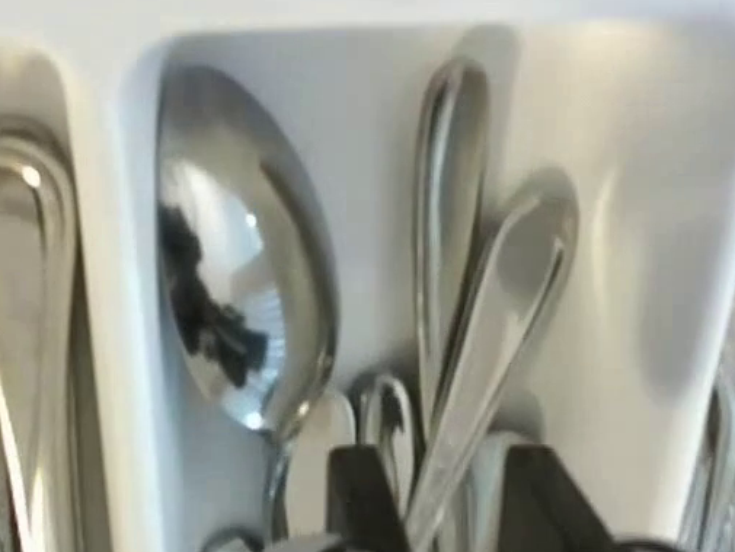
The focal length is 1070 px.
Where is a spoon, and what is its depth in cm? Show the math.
Location: (249, 284)
Edge pixels: (203, 67), (283, 443)
Apparent size = sqrt((283 - 203)**2 + (443 - 67)**2) = 384 px
Real size ~ 7.3 cm
Distance from the camera = focal length * real size / apparent size = 1070 * 7.3 / 384 = 20.3 cm
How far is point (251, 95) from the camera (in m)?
0.190
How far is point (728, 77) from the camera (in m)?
0.152
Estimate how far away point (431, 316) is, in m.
0.201
